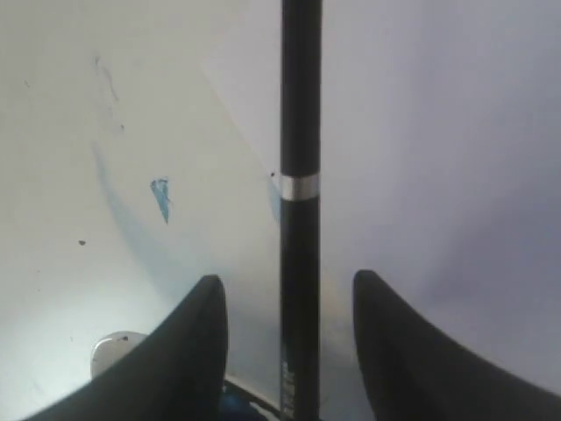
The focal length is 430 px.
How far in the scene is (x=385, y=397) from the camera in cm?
9.0

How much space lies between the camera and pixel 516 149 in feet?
0.332

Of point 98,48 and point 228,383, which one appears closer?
point 228,383

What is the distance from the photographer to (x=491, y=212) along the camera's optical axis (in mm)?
106

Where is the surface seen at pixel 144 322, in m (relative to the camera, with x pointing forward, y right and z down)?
(0.196, -0.061, 0.059)

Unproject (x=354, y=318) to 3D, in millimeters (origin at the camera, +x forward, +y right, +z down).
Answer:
(114, 20, 34)

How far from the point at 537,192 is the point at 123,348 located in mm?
181

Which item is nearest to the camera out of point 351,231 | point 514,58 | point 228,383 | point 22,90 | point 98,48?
point 514,58

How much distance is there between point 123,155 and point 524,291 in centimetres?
16.0

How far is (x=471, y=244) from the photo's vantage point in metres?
0.109

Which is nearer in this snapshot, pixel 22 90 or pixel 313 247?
pixel 313 247

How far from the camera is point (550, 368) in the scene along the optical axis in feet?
0.335

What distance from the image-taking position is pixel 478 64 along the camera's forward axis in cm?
10.4

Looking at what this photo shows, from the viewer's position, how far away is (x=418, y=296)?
119 millimetres

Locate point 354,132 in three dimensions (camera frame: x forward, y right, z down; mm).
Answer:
(125, 22, -17)

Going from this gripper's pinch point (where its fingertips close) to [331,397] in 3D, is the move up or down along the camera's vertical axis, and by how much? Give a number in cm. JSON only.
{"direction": "down", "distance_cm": 3.3}

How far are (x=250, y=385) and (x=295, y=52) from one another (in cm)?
11.9

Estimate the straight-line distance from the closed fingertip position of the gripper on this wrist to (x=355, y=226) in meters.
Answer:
0.032

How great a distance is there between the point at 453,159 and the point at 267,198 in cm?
6.1

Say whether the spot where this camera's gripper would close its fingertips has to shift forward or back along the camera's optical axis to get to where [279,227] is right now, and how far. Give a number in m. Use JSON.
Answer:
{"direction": "forward", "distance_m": 0.024}

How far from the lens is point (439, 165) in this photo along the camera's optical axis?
112 millimetres

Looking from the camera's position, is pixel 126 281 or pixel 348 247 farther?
pixel 126 281

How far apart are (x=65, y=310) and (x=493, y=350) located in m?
0.216

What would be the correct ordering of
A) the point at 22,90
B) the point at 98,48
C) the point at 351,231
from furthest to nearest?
the point at 22,90 > the point at 98,48 > the point at 351,231

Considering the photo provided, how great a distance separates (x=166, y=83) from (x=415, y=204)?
0.106 metres

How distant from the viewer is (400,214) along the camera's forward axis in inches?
4.71

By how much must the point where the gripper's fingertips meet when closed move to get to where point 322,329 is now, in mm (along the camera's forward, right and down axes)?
(19, 12, 11)
